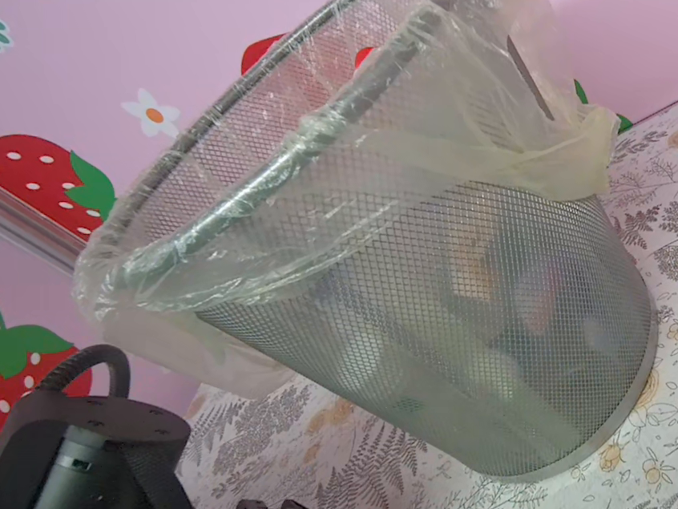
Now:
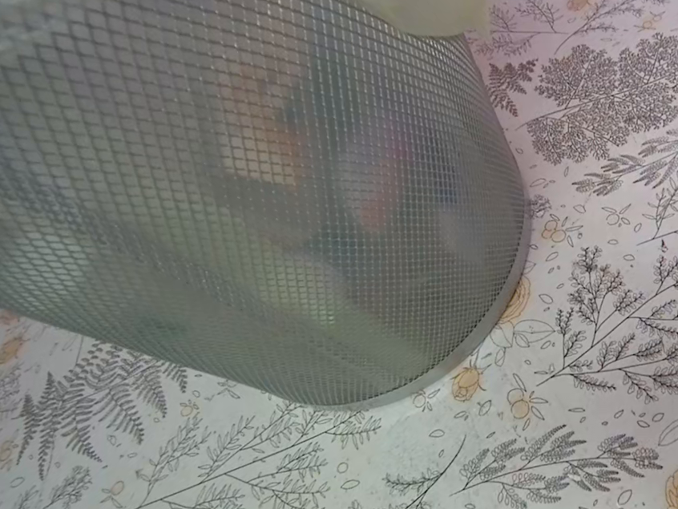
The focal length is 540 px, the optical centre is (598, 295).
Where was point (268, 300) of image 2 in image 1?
[472, 379]
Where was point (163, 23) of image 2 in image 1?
[430, 216]
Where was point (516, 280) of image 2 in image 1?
[647, 373]
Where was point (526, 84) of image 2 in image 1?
[653, 224]
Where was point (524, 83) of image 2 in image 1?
[651, 223]
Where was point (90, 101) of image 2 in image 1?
[397, 259]
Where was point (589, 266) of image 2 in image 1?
out of view
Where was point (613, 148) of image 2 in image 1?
out of view
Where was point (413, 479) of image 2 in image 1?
out of view
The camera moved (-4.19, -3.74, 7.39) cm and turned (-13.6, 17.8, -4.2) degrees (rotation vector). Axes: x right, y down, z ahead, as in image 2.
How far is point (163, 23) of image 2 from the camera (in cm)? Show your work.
In image 1: (430, 216)
Lens distortion: small, but non-square pixels can throw off triangulation
Depth ≈ 12.8 cm
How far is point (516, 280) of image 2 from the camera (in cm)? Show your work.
In image 1: (647, 373)
Lens distortion: small
Corrected for the turn = (647, 373) rotated by (13.6, -17.8, 4.2) degrees = (476, 241)
Parallax in x = 476 - 516 = -40 px
Pixels from centre = 476 - 598 = -122 px
Depth = (focal length · move right - pixels from centre · move ahead) / parallax = (540 · (-4.19) - (-122) · 7.39) / (-40) = (-2262.6 - (-901.58)) / (-40) = -1361.02 / (-40) = 34.0 cm
